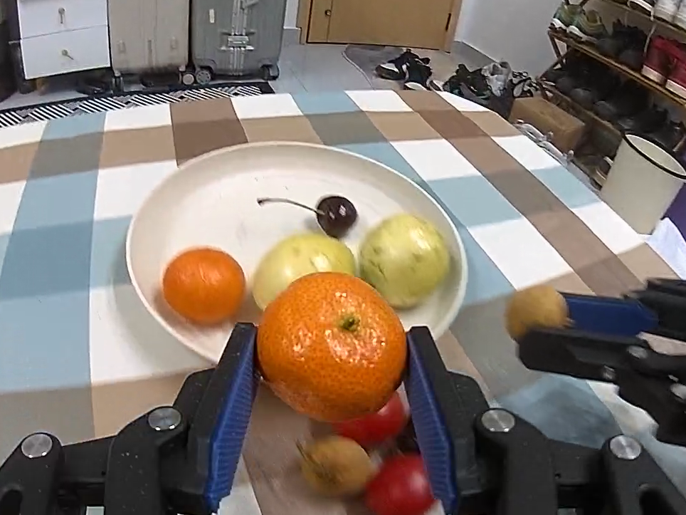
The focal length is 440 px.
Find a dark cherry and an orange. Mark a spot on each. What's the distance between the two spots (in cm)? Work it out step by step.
Dark cherry: pixel (336, 214), depth ≈ 27.8 cm
Orange: pixel (329, 340), depth ≈ 10.2 cm
Offset across the image ≈ 3.3 cm
Depth offset = 27.8 - 10.2 = 17.6 cm
Distance = √(offset across the image² + depth offset²) = √(3.3² + 17.6²) = 17.9 cm
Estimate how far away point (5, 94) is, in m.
1.312
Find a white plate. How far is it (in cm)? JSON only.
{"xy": [206, 204], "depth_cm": 28.8}
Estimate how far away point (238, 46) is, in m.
1.495
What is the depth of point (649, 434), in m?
0.189
